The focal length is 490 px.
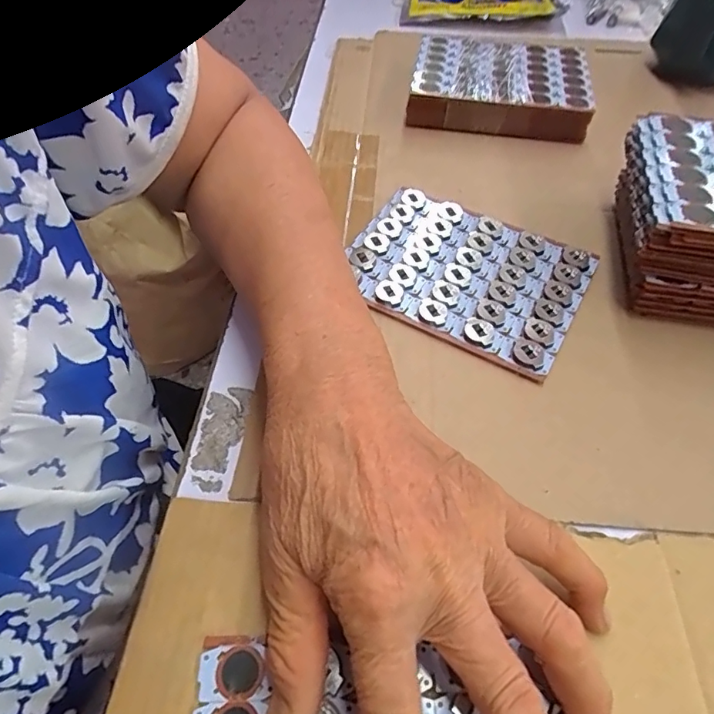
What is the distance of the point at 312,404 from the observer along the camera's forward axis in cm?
18.9

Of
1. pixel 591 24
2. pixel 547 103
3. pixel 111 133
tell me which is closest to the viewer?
pixel 111 133

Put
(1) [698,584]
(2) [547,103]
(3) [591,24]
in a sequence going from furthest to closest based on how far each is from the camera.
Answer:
(3) [591,24] → (2) [547,103] → (1) [698,584]

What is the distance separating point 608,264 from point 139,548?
333 millimetres

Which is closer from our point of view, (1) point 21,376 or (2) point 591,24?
(1) point 21,376

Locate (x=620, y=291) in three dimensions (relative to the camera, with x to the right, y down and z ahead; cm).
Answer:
(16.7, -4.1, 30.9)

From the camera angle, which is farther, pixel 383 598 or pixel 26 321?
pixel 26 321

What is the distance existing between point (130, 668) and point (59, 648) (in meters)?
0.050

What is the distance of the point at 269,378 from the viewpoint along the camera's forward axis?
7.97 inches

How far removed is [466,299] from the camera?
302 millimetres

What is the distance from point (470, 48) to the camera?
448mm

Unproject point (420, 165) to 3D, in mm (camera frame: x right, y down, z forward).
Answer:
(52, -155, 397)

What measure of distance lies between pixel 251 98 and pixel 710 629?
1.218ft

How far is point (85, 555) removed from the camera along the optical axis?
0.234m

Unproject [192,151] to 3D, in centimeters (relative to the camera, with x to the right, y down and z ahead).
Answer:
(-9.8, -12.2, 29.3)

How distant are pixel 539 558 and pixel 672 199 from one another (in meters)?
0.200

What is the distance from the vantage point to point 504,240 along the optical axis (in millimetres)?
331

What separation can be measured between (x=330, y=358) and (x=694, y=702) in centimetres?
19.3

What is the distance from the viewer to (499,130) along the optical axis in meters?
0.406

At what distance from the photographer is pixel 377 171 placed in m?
0.387

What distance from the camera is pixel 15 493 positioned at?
0.199 meters

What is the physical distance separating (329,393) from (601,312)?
0.198m

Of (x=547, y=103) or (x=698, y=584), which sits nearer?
(x=698, y=584)
